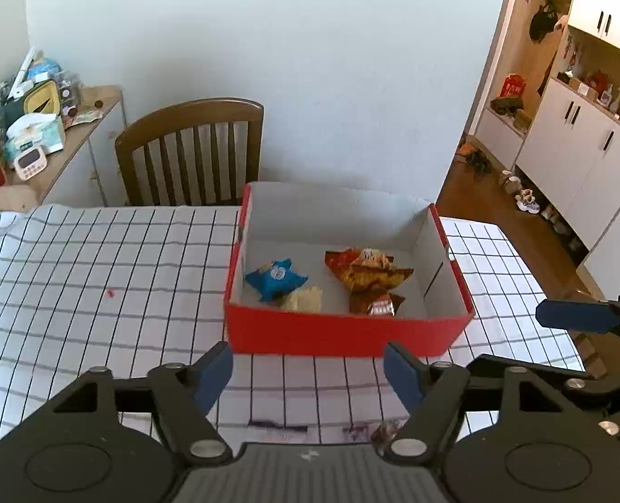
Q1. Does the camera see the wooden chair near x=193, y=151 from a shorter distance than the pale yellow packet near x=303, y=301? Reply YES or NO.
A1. NO

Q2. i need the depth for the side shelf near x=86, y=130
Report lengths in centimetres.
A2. 74.8 cm

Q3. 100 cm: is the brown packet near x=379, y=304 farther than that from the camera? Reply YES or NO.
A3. NO

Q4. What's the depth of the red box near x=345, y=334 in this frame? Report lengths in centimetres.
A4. 36.7 cm

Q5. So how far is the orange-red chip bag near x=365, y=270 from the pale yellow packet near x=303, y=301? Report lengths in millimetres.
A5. 90 mm

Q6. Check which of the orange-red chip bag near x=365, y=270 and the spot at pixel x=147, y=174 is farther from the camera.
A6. the spot at pixel x=147, y=174

